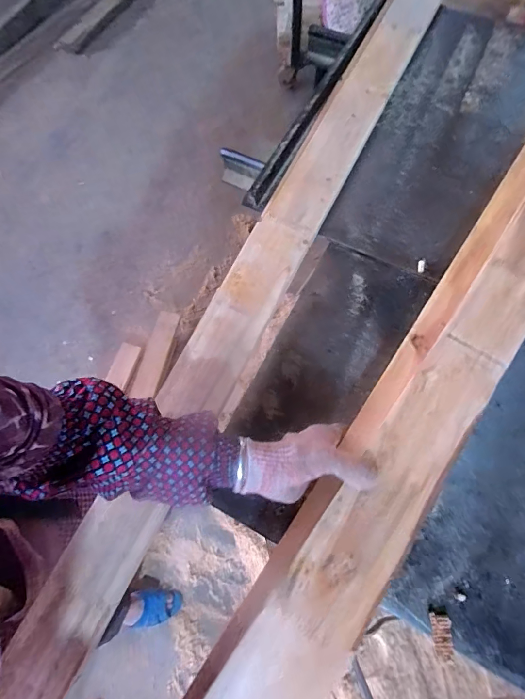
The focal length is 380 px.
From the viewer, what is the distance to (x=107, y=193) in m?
1.58

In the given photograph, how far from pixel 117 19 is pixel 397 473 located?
241.8 cm

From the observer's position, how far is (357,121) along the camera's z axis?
2.052 ft

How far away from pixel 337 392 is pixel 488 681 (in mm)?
1038

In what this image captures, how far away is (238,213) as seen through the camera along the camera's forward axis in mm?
1487

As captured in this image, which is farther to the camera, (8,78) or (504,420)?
(8,78)

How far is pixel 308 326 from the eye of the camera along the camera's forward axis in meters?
0.55

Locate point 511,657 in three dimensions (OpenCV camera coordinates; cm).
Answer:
(26.3, 32.5, 39.7)

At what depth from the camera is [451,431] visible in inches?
15.94

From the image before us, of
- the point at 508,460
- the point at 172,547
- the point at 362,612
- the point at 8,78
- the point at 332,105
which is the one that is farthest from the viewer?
the point at 8,78

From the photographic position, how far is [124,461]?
0.34m

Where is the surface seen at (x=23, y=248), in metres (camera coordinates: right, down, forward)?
(-0.943, -0.399, 1.507)

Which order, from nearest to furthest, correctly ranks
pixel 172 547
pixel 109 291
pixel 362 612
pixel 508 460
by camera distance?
pixel 362 612, pixel 508 460, pixel 172 547, pixel 109 291

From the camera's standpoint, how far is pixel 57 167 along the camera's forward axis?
1597mm

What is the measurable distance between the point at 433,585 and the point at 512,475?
0.527 feet

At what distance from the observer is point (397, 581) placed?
43.2 centimetres

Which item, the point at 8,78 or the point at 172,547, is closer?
the point at 172,547

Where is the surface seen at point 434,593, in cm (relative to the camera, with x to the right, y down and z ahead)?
(19.3, 27.4, 42.3)

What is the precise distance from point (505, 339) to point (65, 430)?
1.545 ft

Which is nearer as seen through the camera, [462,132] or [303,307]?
[303,307]

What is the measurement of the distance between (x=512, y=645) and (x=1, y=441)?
53.3cm

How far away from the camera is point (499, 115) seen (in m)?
0.65

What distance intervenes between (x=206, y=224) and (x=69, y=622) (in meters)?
1.39
